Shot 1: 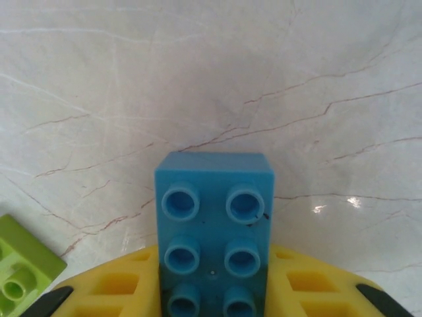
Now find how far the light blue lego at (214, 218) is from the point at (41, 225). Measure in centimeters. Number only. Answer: 7.3
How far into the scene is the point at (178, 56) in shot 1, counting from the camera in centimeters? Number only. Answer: 7.9
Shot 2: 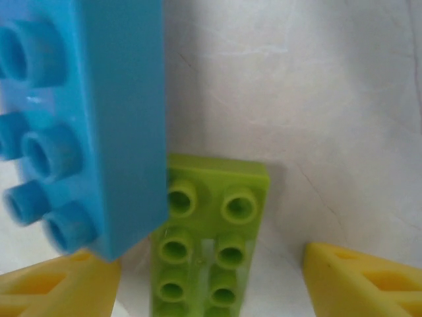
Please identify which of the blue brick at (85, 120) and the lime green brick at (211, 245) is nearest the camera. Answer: blue brick
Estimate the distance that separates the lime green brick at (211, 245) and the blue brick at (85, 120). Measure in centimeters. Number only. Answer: 5.3
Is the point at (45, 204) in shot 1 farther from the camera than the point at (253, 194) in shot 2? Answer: yep
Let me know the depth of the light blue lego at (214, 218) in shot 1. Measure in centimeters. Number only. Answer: 7.0
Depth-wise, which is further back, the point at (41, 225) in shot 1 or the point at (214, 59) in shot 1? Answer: point at (41, 225) in shot 1
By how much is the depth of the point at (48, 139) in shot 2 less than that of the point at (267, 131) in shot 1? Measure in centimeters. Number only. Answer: 4.0
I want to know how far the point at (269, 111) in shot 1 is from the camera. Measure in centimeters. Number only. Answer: 8.0
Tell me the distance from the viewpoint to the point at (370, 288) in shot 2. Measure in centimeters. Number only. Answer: 6.0
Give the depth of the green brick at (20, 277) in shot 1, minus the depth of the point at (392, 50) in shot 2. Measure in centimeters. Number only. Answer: 2.9
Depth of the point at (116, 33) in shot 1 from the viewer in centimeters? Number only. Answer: 7.9
